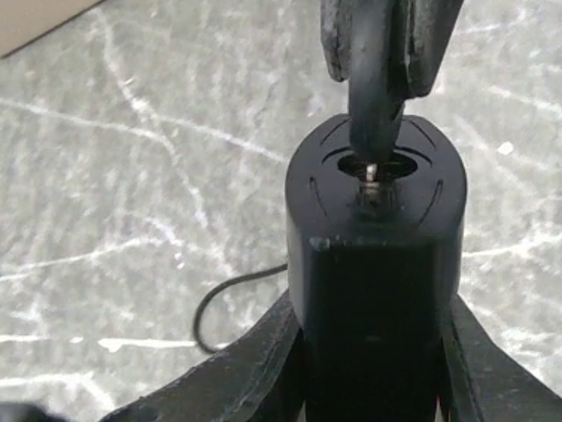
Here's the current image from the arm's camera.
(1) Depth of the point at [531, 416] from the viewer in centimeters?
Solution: Roughly 7.2 centimetres.
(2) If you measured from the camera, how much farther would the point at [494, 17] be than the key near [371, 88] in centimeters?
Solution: 46.4 centimetres behind.
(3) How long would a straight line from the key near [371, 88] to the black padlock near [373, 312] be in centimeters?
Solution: ~3.4 centimetres
